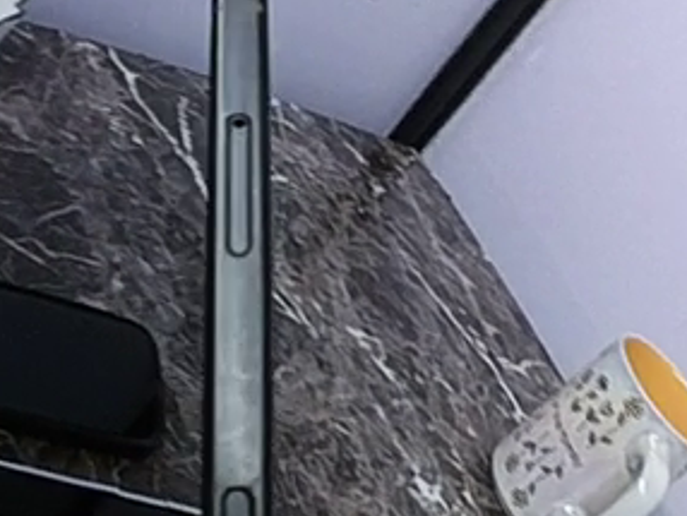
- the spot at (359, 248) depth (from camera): 0.606 m.
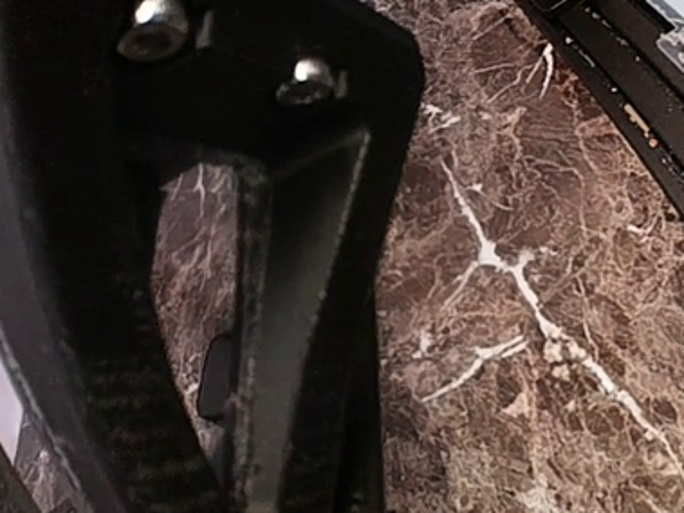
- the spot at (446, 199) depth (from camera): 0.428 m.
